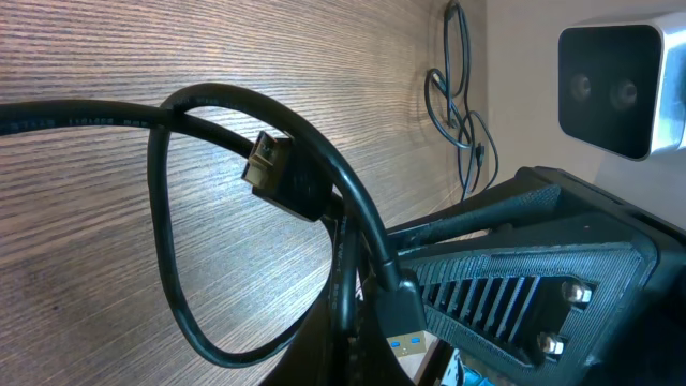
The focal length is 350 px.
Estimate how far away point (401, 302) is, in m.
0.092
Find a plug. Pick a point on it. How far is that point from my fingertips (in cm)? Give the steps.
Where the fingertips would meet: pixel (340, 317), depth: about 9.5 cm
Plug: pixel (289, 181), depth: about 8.3 cm
Forward = object depth - fingertip depth = 8.3 - 9.5 = -1.2 cm
Right of the fingertips: about -1.2 cm
Down from the fingertips: about -3.7 cm
Distance = sqrt(forward^2 + right^2 + down^2) = sqrt((-1.2)^2 + (-1.2)^2 + (-3.7)^2) = 4.1 cm
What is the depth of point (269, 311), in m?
0.222
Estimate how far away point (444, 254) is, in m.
0.106
